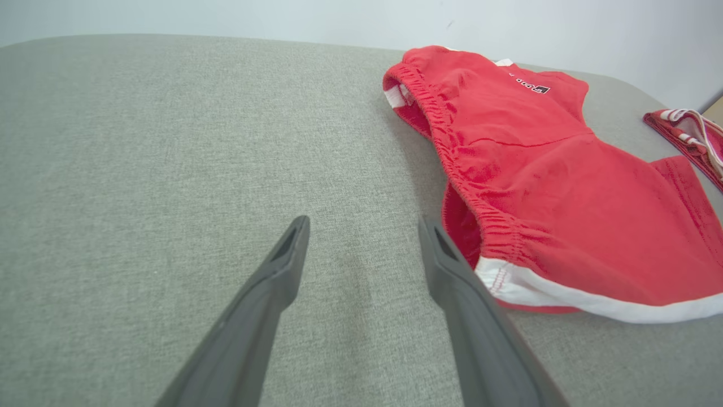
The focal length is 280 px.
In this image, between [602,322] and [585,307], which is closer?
[585,307]

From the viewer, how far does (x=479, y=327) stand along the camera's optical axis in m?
0.063

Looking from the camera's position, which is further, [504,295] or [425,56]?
[425,56]

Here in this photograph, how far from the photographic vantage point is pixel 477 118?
224 millimetres

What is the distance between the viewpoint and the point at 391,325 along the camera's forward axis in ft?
0.448

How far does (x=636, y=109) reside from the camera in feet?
1.304

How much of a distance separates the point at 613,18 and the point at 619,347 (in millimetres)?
797

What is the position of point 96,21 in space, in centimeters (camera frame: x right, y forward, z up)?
(-39.3, 38.5, 26.1)

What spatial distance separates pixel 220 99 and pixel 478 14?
1.768 feet

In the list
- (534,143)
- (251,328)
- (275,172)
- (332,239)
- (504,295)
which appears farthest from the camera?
(534,143)

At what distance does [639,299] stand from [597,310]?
35mm

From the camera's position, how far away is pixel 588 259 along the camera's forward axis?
0.453ft

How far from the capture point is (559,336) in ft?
0.493

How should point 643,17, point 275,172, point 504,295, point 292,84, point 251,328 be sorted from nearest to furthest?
point 251,328 < point 504,295 < point 275,172 < point 292,84 < point 643,17

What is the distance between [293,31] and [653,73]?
1039mm

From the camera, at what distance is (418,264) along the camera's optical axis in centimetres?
15.7

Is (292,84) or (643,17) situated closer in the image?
(292,84)

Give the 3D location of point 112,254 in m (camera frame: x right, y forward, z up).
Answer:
(-0.121, 0.130, -0.028)

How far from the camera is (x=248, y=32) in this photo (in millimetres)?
451

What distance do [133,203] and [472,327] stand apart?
175 mm

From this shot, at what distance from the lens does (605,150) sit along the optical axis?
10.08 inches

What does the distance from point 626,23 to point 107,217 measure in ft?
3.285

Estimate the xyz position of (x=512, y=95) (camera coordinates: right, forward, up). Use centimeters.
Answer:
(15.0, 26.9, 10.0)
